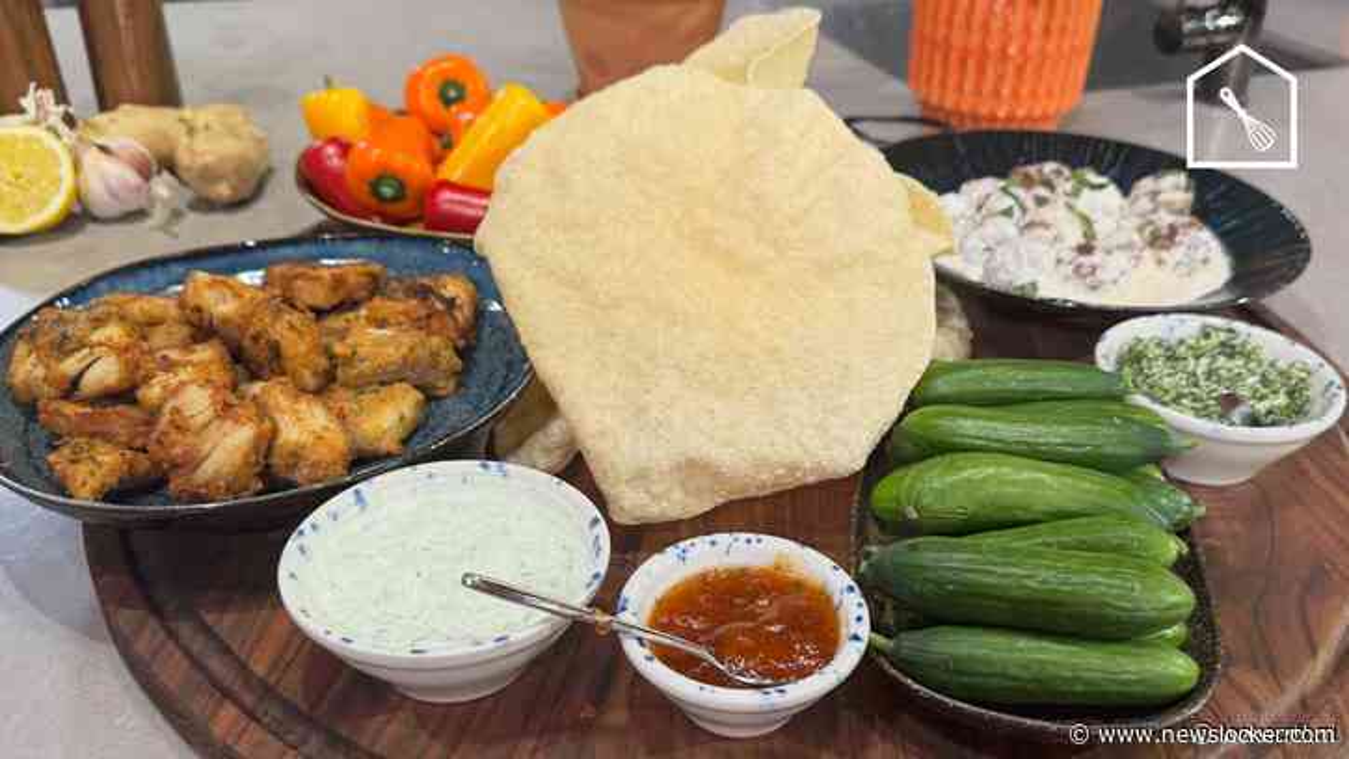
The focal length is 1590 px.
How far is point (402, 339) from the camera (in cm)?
72.8
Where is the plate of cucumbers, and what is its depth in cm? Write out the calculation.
Location: (1033, 553)
Opposite edges: (929, 371), (1134, 724)
Size in the image = sqrt((1134 - 929)^2 + (724 - 371)^2) = 408 px
Physical size ≈ 15.7 cm
Depth = focal length * physical size / size in the image = 1590 * 15.7 / 408 = 61.2 cm
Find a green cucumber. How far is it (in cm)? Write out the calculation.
Location: (1028, 586)
Opposite edges: (860, 568), (1191, 605)
Size in the image = sqrt((1191 - 860)^2 + (605 - 568)^2) = 333 px
Physical size ≈ 12.3 cm
Depth = focal length * physical size / size in the image = 1590 * 12.3 / 333 = 58.7 cm
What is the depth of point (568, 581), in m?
0.610
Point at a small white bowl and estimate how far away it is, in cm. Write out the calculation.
Location: (456, 655)
Opposite edges: (285, 607), (605, 544)
Size in the image = sqrt((605 - 285)^2 + (607 - 544)^2) = 326 px
Physical size ≈ 12.3 cm
Depth = focal length * physical size / size in the image = 1590 * 12.3 / 326 = 60.0 cm
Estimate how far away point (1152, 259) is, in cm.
88.6
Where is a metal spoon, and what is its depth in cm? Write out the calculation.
Location: (609, 624)
Opposite edges: (464, 575), (784, 683)
Size in the image = sqrt((784 - 464)^2 + (683 - 575)^2) = 338 px
Physical size ≈ 12.3 cm
Depth = focal length * physical size / size in the image = 1590 * 12.3 / 338 = 57.9 cm
